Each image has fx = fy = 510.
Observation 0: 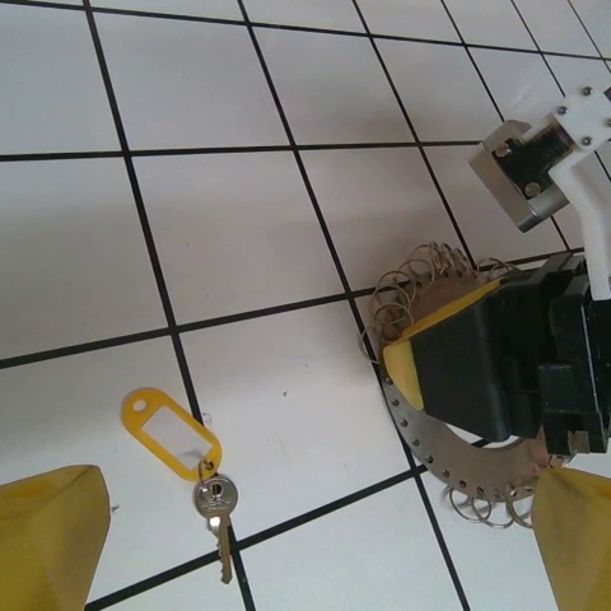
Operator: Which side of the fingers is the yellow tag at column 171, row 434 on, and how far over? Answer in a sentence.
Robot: The lateral shift required before the jaws line up with the yellow tag at column 171, row 434 is 6.4 cm to the left.
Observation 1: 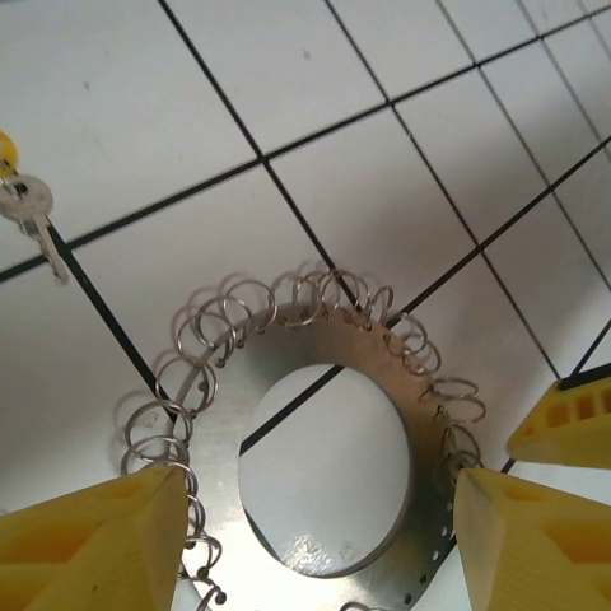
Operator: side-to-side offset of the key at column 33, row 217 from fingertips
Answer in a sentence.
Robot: Seen from the wrist camera, the key at column 33, row 217 is offset from the fingertips by 10.3 cm to the left.
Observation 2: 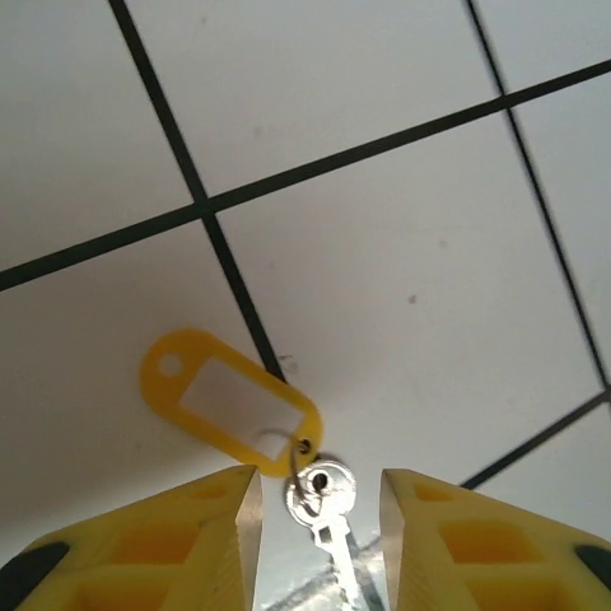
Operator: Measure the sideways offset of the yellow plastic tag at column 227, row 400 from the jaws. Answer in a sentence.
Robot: Lining my fingers up with the yellow plastic tag at column 227, row 400 takes a sideways move of 2.3 cm to the left.
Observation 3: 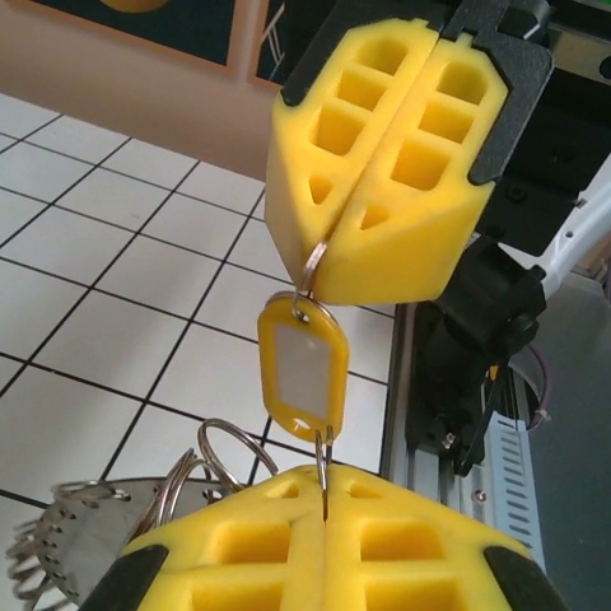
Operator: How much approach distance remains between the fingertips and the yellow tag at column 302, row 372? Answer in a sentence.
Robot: Along the tool axis, the yellow tag at column 302, row 372 sits beyond the tool tip by 2.8 cm.
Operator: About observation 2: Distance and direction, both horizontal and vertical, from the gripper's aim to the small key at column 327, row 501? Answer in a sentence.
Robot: Pointing the fingers straight at the small key at column 327, row 501 calls for a shift of 0.2 cm to the right and 3.0 cm down.
